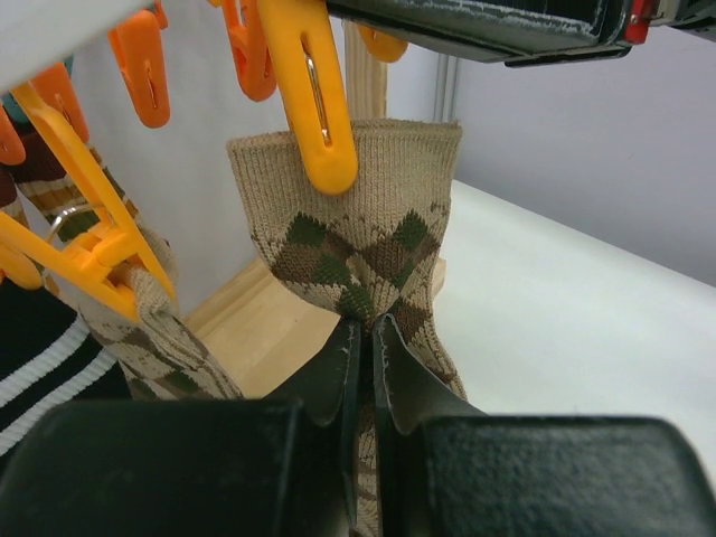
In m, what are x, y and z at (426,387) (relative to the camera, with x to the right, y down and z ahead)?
(0.012, 0.023, 0.085)

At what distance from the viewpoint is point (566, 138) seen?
0.742 metres

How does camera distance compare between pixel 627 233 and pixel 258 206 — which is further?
pixel 627 233

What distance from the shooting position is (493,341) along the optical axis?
0.579 m

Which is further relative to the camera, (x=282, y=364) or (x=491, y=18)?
(x=282, y=364)

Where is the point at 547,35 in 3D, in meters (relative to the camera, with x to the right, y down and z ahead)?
(0.046, -0.059, 0.109)

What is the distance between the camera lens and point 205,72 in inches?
18.59

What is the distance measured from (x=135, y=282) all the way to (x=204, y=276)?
493 millimetres

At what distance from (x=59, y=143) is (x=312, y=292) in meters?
0.074

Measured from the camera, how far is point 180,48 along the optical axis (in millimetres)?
440

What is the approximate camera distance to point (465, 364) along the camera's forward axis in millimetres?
554

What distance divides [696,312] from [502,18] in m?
0.673

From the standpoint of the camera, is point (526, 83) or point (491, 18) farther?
point (526, 83)

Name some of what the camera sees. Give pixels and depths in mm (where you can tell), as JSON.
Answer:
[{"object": "orange clip", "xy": [319, 112], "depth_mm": 111}, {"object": "black striped sock", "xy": [34, 363]}, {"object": "brown-and-tan sock", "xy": [358, 239], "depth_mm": 134}]

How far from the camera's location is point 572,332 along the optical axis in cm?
58.8

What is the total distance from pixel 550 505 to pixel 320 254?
110 millimetres

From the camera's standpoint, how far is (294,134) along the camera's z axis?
0.405 ft

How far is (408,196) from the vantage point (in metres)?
0.135
